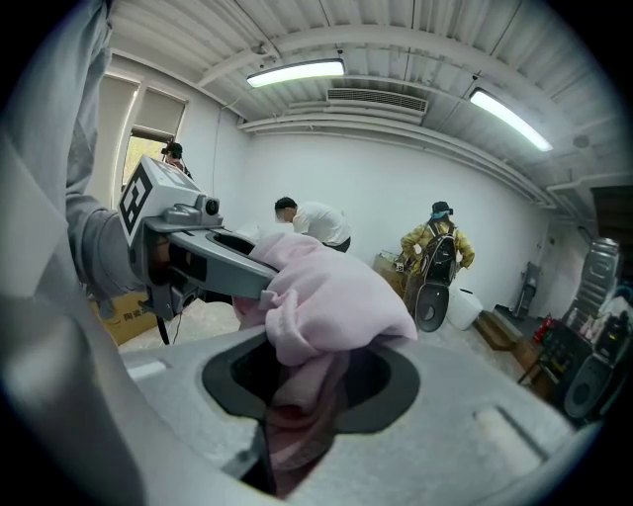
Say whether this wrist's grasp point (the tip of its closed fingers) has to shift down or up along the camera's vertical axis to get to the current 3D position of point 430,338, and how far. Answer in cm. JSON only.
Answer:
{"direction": "down", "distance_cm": 104.3}

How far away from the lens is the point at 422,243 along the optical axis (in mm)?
1234

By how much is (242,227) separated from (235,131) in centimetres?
199.3

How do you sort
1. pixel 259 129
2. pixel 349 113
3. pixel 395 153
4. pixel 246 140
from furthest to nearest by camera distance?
pixel 246 140, pixel 259 129, pixel 395 153, pixel 349 113

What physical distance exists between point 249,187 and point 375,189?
2.516 meters

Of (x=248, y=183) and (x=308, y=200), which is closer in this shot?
(x=308, y=200)

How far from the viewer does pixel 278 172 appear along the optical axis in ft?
8.811

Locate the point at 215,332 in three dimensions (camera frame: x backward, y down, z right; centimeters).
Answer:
(-106.6, 72.5, -85.5)

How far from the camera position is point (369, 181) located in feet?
7.150

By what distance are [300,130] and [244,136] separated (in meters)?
1.245

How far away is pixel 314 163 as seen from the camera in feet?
7.960

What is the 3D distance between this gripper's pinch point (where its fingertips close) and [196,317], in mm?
1599

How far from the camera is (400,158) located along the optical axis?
6.363ft

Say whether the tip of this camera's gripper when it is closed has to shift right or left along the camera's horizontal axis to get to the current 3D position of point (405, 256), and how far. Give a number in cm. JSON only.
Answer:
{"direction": "right", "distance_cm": 117.7}

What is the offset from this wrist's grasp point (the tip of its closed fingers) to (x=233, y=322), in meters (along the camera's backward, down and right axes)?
(-1.131, 0.641, -0.745)

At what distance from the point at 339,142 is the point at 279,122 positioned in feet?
3.614

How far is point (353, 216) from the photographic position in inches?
93.52

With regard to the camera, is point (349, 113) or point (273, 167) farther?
point (273, 167)

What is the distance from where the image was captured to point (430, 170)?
71.11 inches

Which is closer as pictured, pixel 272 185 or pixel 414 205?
pixel 414 205

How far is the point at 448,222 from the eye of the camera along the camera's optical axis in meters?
1.117

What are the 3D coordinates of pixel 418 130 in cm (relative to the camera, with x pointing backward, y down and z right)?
(-141.2, -156.7, 139.1)

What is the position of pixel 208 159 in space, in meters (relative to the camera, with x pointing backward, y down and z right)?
(-2.074, -1.585, -1.849)

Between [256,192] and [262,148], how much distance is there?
0.946 m

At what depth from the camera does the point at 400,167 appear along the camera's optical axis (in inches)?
77.56

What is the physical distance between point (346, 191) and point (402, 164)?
0.993m

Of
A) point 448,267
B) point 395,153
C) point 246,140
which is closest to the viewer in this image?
point 448,267
